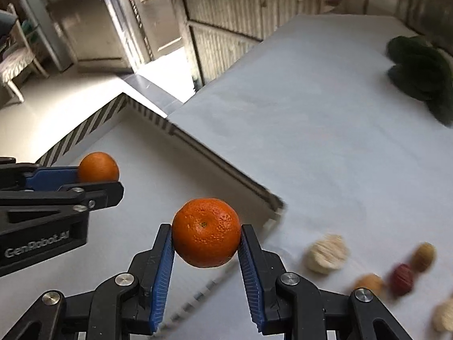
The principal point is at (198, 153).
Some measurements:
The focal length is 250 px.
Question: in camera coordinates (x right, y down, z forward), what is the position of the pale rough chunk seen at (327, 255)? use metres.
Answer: 0.089, 0.061, 0.151

